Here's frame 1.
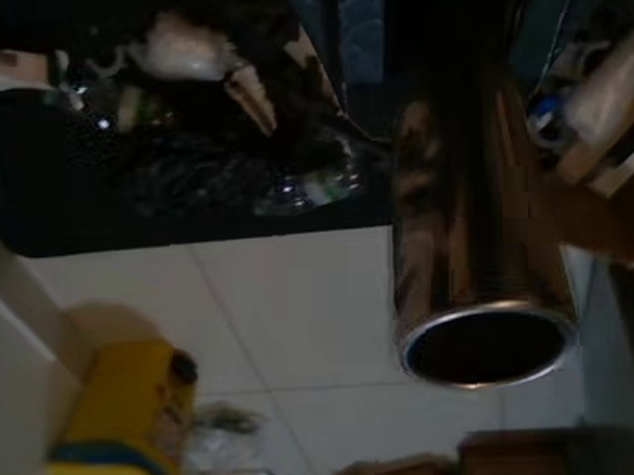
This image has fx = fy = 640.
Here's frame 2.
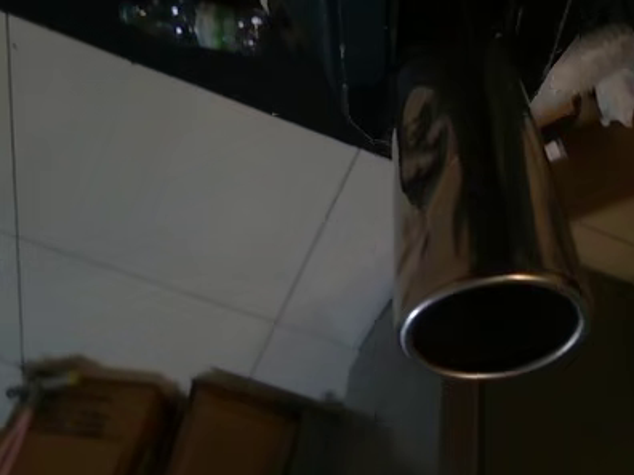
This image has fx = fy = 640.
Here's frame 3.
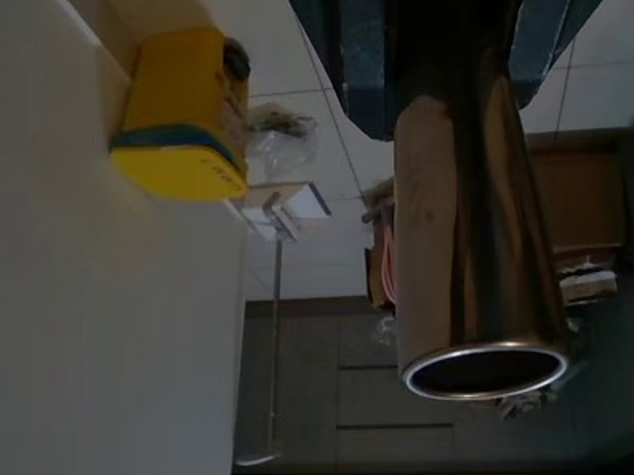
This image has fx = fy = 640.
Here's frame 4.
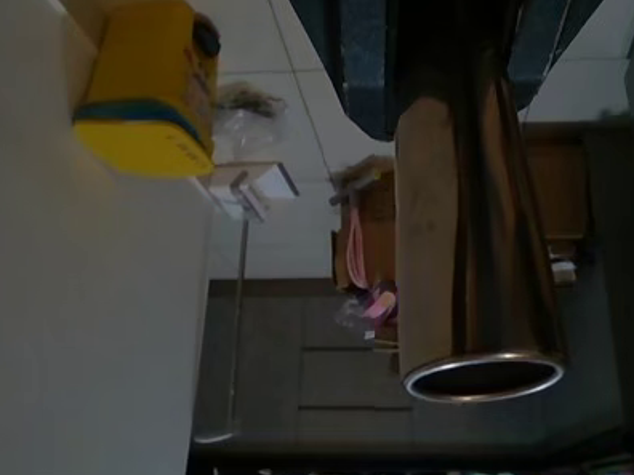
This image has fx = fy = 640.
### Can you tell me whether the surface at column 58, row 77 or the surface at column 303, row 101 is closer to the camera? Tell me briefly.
The surface at column 58, row 77, it seems.

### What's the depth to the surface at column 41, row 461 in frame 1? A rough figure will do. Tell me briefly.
Looks like 112 cm.

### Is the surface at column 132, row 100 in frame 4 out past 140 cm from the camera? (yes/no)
no

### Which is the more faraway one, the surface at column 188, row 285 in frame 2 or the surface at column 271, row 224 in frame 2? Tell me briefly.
The farther one is the surface at column 188, row 285 in frame 2.

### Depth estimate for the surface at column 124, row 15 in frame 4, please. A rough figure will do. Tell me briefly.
Roughly 107 cm.

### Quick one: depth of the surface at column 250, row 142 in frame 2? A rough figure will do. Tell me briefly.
It's roughly 87 cm from the lens.

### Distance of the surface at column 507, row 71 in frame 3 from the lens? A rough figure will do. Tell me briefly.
That's 7 cm.

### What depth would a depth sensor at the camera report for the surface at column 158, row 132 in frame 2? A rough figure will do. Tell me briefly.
Close to 89 cm.

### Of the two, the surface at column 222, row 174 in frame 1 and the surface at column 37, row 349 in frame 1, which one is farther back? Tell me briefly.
It's the surface at column 37, row 349 in frame 1.

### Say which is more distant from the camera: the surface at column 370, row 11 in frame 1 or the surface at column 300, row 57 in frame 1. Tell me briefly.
The surface at column 300, row 57 in frame 1 is deeper.

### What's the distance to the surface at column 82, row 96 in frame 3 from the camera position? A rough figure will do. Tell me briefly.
The camera is 97 cm from the surface at column 82, row 96 in frame 3.

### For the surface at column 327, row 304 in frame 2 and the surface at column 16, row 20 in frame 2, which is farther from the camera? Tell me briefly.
It would be the surface at column 327, row 304 in frame 2.

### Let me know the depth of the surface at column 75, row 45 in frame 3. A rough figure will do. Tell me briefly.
It's roughly 96 cm from the lens.

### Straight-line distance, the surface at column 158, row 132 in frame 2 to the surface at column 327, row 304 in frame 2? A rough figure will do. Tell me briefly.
Approximately 41 cm.

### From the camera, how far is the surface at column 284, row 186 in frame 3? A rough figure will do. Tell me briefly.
Maybe 155 cm.

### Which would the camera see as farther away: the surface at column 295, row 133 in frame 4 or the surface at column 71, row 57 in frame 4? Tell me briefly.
The surface at column 295, row 133 in frame 4 is deeper.

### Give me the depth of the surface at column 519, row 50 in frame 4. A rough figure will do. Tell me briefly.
Around 8 cm.

